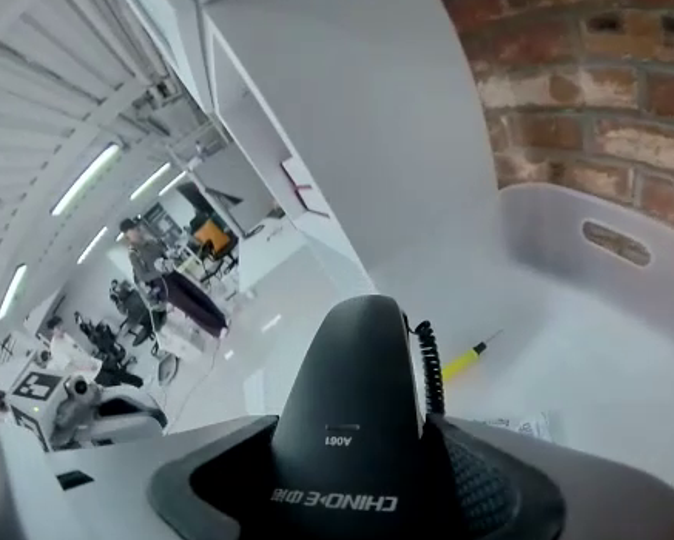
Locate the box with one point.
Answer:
[660,292]

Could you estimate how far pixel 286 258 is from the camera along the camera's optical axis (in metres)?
1.12

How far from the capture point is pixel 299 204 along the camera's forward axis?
0.45 m

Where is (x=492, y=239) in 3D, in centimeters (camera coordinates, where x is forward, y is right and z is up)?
(25.9, 19.3, 4.2)

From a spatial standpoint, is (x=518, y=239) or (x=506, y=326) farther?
(x=506, y=326)

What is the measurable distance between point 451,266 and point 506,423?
231 millimetres

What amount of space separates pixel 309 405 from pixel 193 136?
10.533ft

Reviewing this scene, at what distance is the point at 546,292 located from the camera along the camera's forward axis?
0.28 meters

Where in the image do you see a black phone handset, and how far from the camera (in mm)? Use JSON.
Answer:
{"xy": [353, 401], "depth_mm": 88}

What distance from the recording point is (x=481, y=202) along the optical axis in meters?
0.26

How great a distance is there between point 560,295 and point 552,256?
80 millimetres

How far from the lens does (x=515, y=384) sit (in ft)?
0.84

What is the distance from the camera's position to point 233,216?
2010mm

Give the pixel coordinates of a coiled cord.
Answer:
(432, 355)

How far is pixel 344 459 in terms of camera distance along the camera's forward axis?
0.07 m

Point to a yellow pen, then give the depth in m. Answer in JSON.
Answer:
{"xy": [460, 366], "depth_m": 0.318}

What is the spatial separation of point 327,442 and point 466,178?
28.8 centimetres

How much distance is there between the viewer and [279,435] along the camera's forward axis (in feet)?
0.27

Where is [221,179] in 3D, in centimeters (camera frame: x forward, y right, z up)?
(205.5, -107.6, 86.1)

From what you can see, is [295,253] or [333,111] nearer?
[333,111]

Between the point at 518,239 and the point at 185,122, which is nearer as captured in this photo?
the point at 518,239

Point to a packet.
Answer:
[522, 428]
